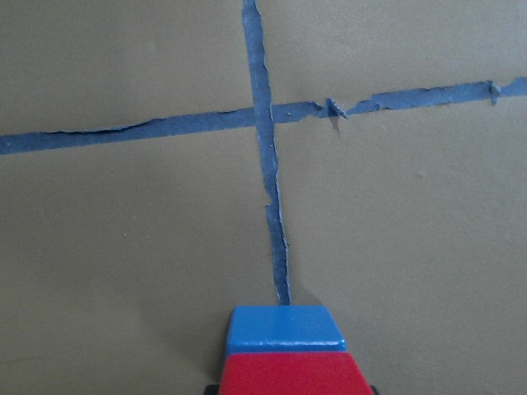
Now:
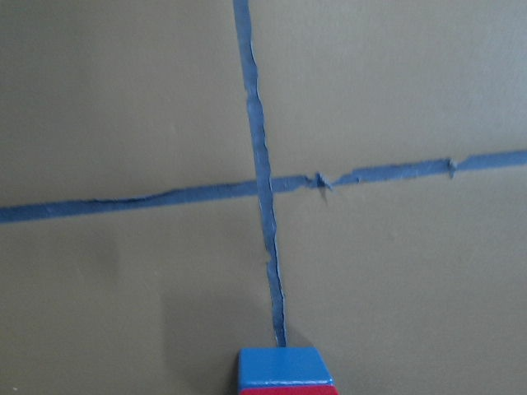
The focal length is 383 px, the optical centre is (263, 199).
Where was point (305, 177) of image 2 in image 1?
[313, 104]
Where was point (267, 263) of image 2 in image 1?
[267, 207]
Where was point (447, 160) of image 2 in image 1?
[489, 83]
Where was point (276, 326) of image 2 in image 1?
[277, 280]
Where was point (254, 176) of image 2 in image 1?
[250, 103]
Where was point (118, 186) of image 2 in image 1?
[89, 115]
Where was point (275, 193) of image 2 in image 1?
[277, 123]
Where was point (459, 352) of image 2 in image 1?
[498, 315]
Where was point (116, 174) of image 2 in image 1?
[86, 100]
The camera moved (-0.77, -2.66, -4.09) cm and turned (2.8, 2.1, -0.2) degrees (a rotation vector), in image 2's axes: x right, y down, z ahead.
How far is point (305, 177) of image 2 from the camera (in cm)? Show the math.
Same point in image 1: (313, 104)
Lens distortion: small
With the camera's turn undone = (313, 104) rotated by (-2.8, -2.1, 0.2) degrees = (299, 124)
Parallax in y = 124 - 177 = -53 px
Pixels from centre = 124 - 199 = -75 px
Depth = (focal length * move down - pixels from centre * move ahead) / parallax = (383 * (-2.66) - (-75) * (-4.09)) / (-53) = (-1018.78 - 306.75) / (-53) = -1325.53 / (-53) = 25.0 cm
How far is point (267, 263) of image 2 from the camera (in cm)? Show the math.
Same point in image 1: (267, 207)
Lens distortion: small
With the camera's turn undone = (267, 207) rotated by (-2.8, -2.1, 0.2) degrees = (253, 226)
Parallax in y = 226 - 263 = -37 px
Pixels from centre = 226 - 199 = 27 px
Depth = (focal length * move down - pixels from centre * move ahead) / parallax = (383 * (-2.66) - 27 * (-4.09)) / (-37) = (-1018.78 - (-110.43)) / (-37) = -908.35 / (-37) = 24.6 cm
